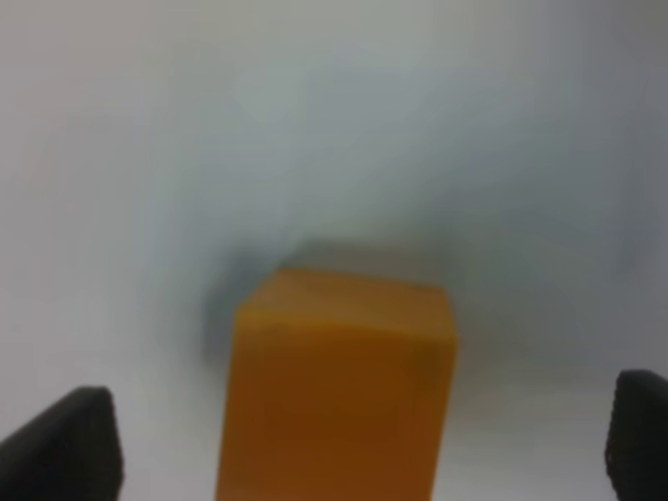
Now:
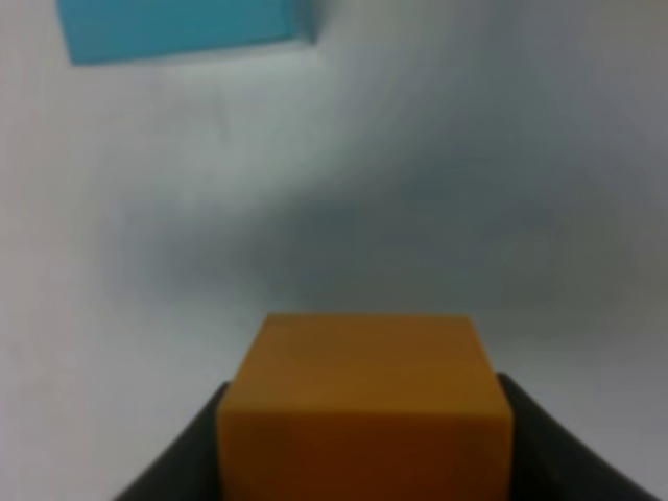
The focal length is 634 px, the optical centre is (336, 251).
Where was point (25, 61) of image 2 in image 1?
out of view
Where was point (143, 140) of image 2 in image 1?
out of view
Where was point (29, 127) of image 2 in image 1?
out of view
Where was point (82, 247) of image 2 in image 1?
out of view
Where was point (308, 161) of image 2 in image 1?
out of view
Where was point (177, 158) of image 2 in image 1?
out of view
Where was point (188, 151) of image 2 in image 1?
out of view
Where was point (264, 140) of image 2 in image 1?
out of view
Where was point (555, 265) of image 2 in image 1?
out of view
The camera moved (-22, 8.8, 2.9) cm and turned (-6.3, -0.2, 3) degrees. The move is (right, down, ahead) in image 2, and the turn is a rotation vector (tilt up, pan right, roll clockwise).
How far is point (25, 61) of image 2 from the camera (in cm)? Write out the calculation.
Same point in image 1: out of view, so can't triangulate
Depth ≈ 15.2 cm
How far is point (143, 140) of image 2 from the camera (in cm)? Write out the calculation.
Same point in image 1: out of view, so can't triangulate
Depth ≈ 15.4 cm
